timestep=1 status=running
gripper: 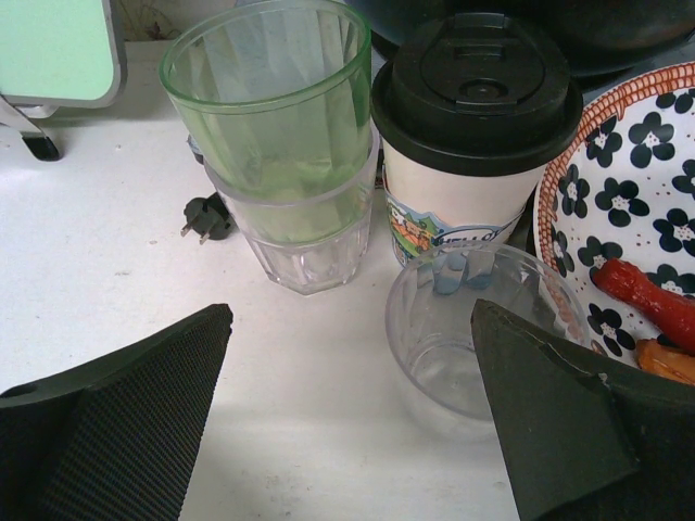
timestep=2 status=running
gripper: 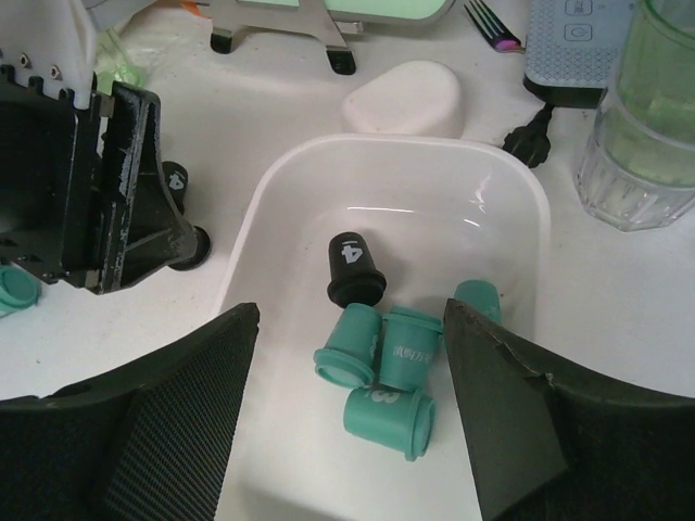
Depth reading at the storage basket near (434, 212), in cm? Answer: Approx. 29.0 cm.
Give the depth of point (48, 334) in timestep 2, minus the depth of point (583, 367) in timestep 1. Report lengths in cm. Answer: 22.4 cm.
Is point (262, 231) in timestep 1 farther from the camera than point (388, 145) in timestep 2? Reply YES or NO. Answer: NO.
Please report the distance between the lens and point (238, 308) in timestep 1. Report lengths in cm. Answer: Approx. 25.3 cm.
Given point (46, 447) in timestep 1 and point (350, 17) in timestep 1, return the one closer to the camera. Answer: Point (46, 447) in timestep 1.
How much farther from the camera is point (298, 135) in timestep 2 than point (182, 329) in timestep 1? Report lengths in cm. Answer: 23.6 cm.
